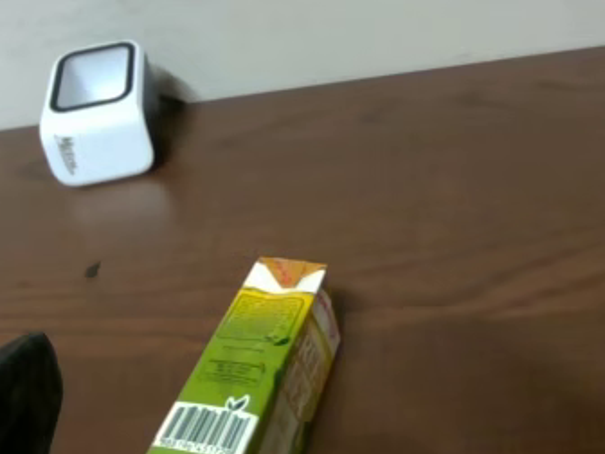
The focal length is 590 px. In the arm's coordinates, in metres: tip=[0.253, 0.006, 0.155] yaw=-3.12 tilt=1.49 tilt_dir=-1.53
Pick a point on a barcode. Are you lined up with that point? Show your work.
Barcode: at (204, 429)
Where the gripper would land if lowered straight down: below the image
Offset right in the image ≈ -0.070 m
Offset up in the image ≈ 0.076 m
Image right, in the arm's axes = (cos(yaw), sin(yaw)) = (cos(-3.12), sin(-3.12)) = (-1.000, -0.022)
Image up, in the arm's axes = (-sin(yaw), cos(yaw)) = (0.022, -1.000)
Move = offset right × image right + offset up × image up = -0.070 × (-1.000, -0.022) + 0.076 × (0.022, -1.000) = (0.072, -0.074) m
New position = tip + move = (0.253, 0.006) + (0.072, -0.074) = (0.325, -0.068) m
Distance to move = √(0.072² + (-0.074)²) = 0.103 m
Lined up (within 0.02 m)? 0.103 ≥ 0.02, so no
